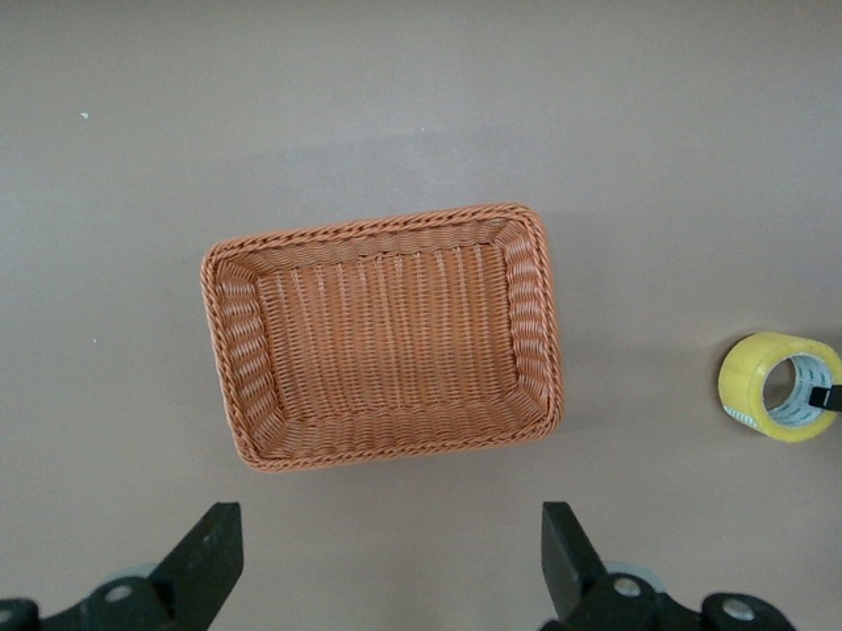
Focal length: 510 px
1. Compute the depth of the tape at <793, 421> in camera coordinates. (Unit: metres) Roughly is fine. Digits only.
0.56
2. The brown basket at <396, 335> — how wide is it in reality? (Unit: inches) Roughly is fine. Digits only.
13
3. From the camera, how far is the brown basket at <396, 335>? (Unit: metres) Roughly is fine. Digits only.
0.56
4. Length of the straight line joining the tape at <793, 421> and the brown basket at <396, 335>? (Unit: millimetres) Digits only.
448
